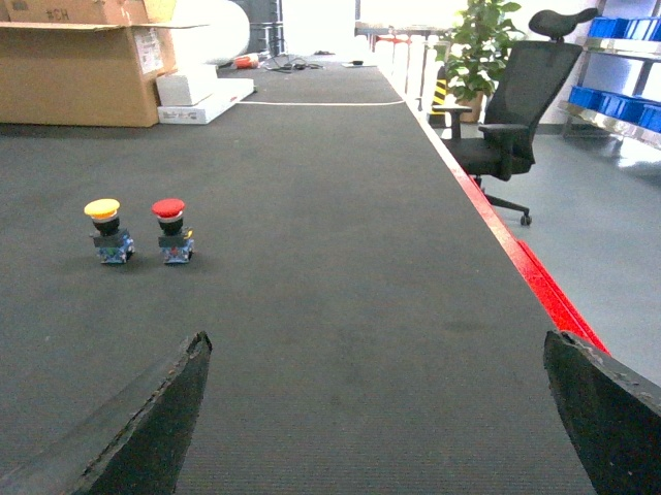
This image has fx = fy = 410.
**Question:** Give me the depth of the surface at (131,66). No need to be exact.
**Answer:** ~105 centimeters

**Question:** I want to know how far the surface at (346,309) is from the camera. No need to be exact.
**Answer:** ~46 centimeters

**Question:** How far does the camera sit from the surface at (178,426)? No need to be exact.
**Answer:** ~8 centimeters

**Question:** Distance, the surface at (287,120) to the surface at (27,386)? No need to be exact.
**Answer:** ~100 centimeters

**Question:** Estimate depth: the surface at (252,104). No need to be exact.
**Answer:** ~140 centimeters

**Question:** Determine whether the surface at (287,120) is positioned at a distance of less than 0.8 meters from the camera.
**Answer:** no

